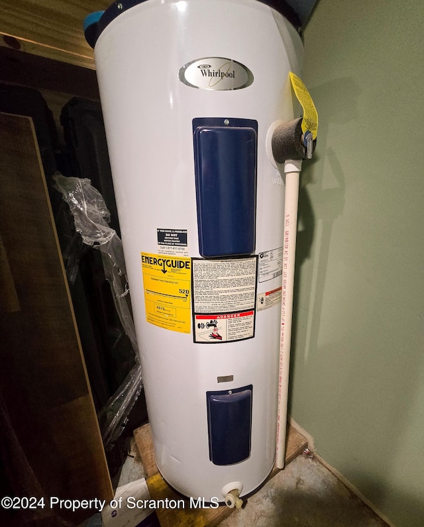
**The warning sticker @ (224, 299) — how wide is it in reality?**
roughly 16.1 cm

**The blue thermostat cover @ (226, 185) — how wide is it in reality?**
roughly 13.4 cm

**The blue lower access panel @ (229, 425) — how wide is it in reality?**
roughly 12.7 cm

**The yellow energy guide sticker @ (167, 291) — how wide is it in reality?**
roughly 12.3 cm

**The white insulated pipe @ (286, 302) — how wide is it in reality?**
roughly 2.2 cm

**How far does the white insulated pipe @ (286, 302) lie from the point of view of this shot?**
roughly 84.2 cm

